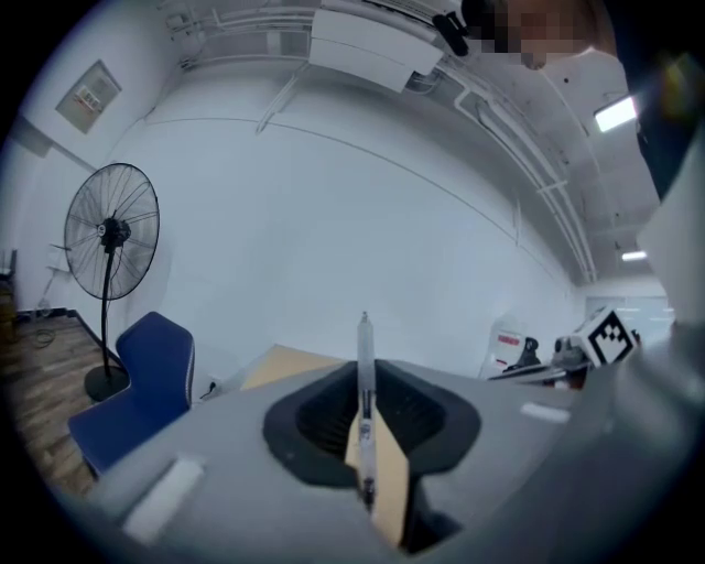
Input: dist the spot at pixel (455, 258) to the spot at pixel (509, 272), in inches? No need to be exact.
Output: My estimate is 32 in.
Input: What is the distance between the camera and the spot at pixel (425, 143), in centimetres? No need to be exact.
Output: The depth is 119 cm.
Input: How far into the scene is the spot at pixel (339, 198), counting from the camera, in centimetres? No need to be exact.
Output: Roughly 97 cm.
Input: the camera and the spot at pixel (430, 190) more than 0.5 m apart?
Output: yes
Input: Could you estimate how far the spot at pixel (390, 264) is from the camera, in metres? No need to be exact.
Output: The spot at pixel (390, 264) sits about 1.03 m away.
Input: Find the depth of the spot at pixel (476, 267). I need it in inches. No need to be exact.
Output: About 48 in.
